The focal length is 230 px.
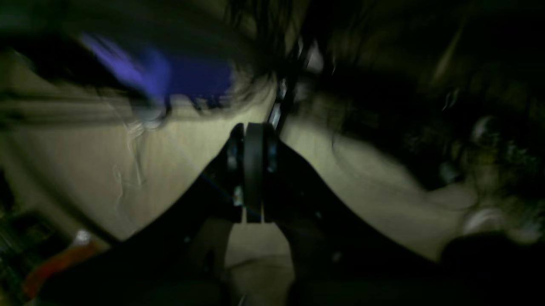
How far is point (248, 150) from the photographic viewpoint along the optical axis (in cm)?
8.8

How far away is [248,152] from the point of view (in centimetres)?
8.8
